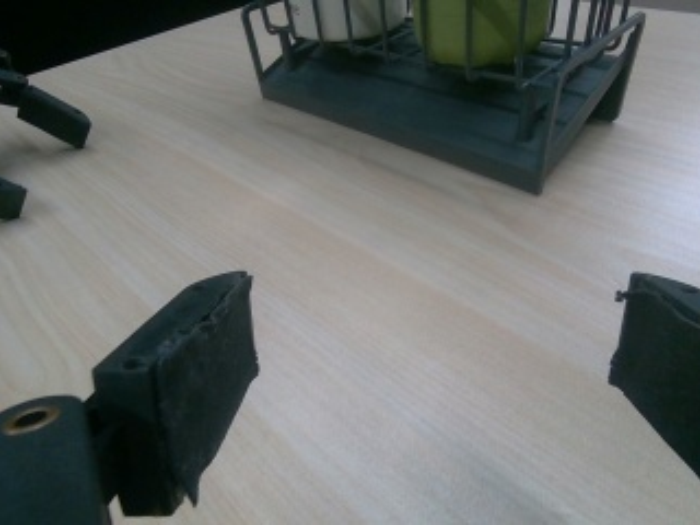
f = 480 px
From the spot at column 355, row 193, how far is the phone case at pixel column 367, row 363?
phone case not found
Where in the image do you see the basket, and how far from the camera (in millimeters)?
column 442, row 103, 270 mm
